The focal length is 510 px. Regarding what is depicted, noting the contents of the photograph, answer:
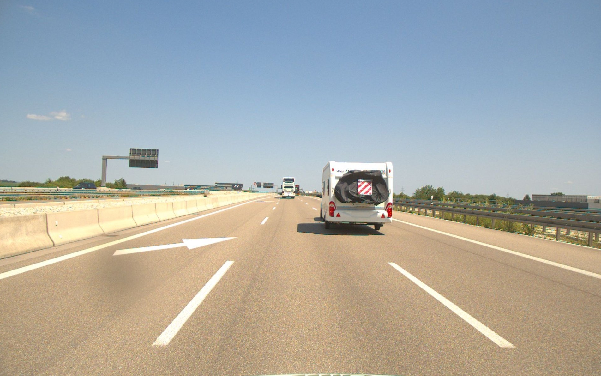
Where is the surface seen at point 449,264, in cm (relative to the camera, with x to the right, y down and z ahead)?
(320, 156, 1088)

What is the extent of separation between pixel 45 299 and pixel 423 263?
7360 millimetres

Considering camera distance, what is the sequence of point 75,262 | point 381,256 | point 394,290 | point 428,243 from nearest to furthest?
point 394,290
point 75,262
point 381,256
point 428,243

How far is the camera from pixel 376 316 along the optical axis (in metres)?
6.33

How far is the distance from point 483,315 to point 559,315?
103cm

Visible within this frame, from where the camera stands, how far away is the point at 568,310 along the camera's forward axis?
22.0 feet

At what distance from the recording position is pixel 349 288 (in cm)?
808

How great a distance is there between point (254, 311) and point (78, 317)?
2112mm

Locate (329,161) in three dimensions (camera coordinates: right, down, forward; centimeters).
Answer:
(106, -89, 1827)

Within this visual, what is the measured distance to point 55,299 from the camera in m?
7.06

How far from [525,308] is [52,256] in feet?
31.5

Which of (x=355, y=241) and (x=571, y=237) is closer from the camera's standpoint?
(x=355, y=241)

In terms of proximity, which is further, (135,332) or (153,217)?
(153,217)

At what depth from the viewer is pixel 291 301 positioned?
7091 mm

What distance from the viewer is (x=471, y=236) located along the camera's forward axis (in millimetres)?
18022

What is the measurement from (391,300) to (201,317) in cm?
276

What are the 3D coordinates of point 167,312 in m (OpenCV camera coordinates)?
(-1.67, 1.49, 6.44)

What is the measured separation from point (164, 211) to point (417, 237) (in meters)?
13.1

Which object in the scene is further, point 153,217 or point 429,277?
point 153,217

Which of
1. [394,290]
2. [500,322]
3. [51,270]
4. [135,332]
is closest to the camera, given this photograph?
[135,332]

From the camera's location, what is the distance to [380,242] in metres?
15.5

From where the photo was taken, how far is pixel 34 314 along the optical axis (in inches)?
245

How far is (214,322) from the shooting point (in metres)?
5.91
